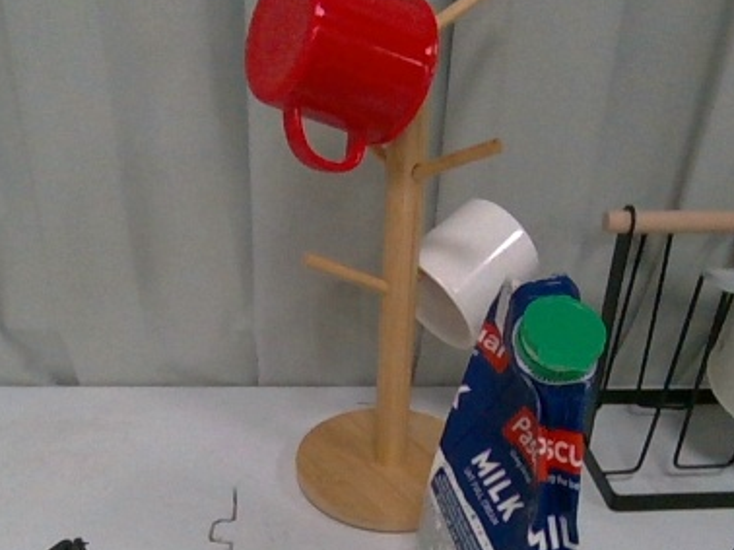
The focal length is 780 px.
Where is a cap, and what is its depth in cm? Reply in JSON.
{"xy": [562, 333], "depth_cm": 27.4}
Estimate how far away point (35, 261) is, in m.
0.55
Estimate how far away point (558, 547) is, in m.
0.29
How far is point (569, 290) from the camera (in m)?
0.29
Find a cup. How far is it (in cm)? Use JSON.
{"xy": [342, 51], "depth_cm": 34.5}
